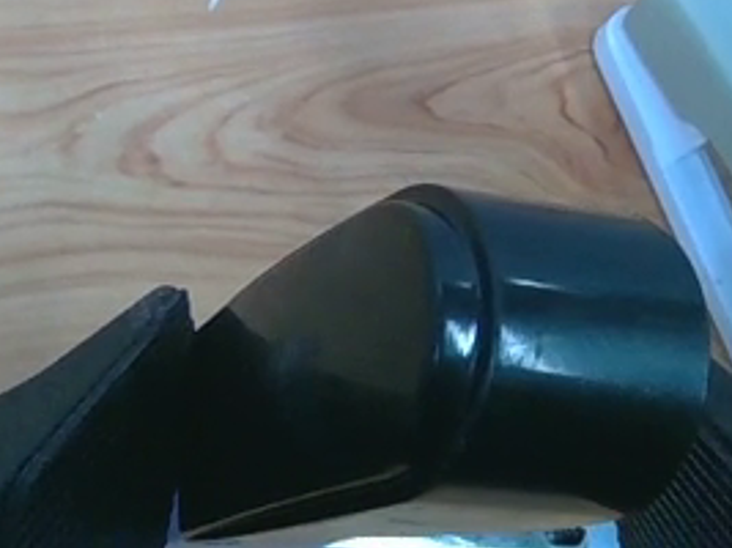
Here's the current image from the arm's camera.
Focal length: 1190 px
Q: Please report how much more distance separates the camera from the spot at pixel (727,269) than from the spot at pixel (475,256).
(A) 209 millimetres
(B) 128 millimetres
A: (A) 209 millimetres
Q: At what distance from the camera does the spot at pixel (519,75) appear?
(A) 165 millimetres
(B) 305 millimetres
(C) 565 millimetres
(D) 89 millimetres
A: (B) 305 millimetres
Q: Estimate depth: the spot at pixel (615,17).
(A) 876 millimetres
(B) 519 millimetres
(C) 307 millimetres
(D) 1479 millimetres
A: (C) 307 millimetres
